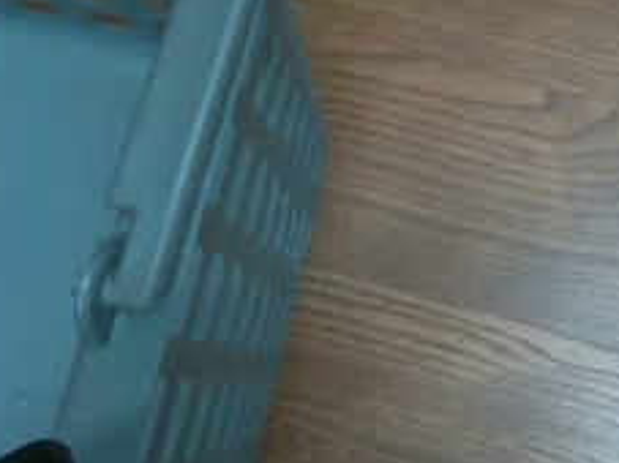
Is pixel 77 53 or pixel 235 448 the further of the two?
pixel 77 53

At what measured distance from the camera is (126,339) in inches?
7.72

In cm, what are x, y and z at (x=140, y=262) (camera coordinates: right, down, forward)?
(-3.1, 0.6, 18.4)

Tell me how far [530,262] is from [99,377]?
0.943 ft

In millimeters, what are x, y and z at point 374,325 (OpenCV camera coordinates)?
(34, 47, 451)

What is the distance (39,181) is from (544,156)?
0.820 feet

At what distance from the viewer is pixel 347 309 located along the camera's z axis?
1.496 feet

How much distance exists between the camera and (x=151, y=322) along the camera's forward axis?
7.79 inches

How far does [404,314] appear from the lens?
0.449 meters

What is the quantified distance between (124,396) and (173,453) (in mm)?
97

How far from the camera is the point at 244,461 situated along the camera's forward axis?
40.4cm

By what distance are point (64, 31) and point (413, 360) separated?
9.52 inches

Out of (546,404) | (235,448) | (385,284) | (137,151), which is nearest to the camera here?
(137,151)

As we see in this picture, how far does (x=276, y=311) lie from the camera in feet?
1.314

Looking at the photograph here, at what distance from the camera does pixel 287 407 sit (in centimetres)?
45.4

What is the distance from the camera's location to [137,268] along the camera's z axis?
0.184 m

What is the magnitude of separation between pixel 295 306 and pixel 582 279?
0.144 m

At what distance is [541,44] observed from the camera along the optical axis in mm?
460

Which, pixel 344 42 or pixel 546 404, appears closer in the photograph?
pixel 546 404

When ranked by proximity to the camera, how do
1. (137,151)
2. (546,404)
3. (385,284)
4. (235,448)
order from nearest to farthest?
(137,151) → (235,448) → (546,404) → (385,284)

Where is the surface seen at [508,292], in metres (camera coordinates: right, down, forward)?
(0.100, 0.031, 0.439)

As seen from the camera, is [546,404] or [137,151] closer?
[137,151]

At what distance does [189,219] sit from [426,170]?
0.933 feet
